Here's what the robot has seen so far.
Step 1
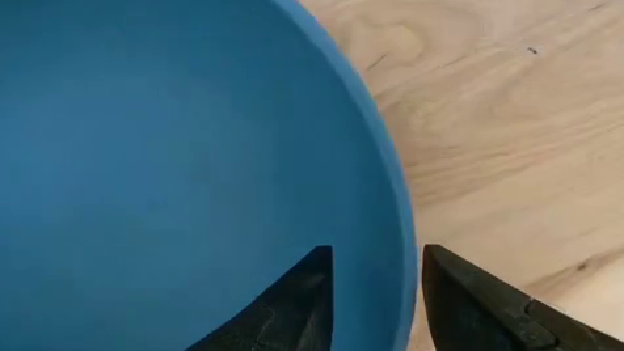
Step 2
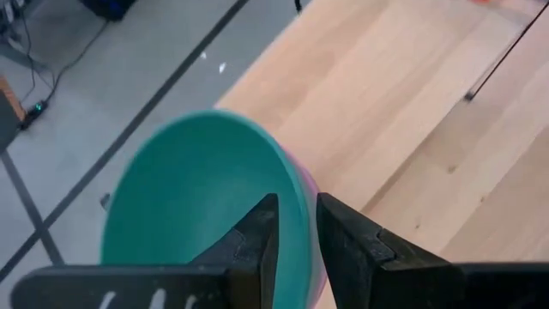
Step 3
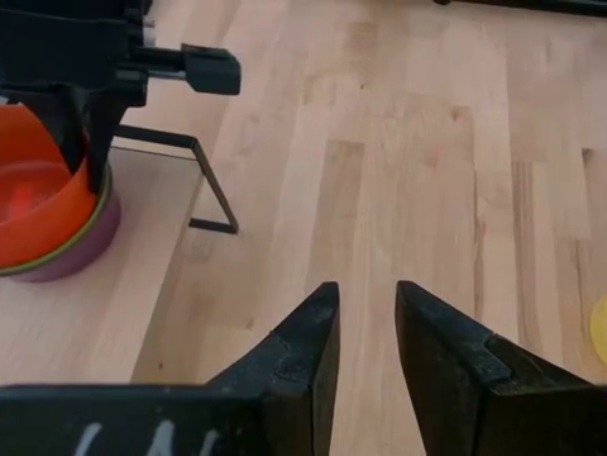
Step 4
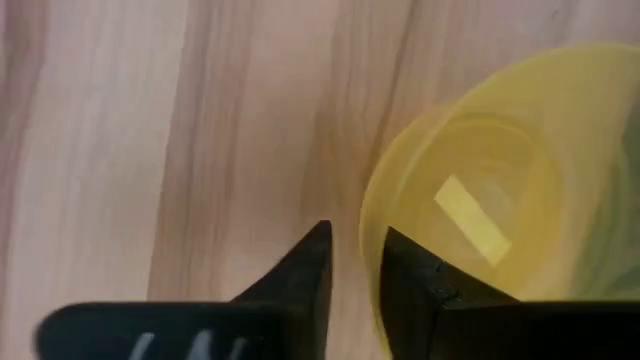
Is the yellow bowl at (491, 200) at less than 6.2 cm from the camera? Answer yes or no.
No
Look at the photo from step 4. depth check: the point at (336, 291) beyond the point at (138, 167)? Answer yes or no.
Yes
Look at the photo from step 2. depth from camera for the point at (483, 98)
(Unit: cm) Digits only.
37.4
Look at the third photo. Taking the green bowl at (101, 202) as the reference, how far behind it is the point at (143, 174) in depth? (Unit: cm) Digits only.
5.5
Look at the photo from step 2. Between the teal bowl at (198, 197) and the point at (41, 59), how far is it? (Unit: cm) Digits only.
260.1
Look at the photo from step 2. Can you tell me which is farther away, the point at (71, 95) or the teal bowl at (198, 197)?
point at (71, 95)
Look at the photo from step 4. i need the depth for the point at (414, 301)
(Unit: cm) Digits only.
6.8
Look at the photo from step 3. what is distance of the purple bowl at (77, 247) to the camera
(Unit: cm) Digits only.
28.8
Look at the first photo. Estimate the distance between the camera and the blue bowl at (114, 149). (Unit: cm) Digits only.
14.8
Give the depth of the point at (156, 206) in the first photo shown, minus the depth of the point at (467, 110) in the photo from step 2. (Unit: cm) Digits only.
-22.3
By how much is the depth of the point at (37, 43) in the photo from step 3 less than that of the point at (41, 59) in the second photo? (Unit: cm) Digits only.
182.3
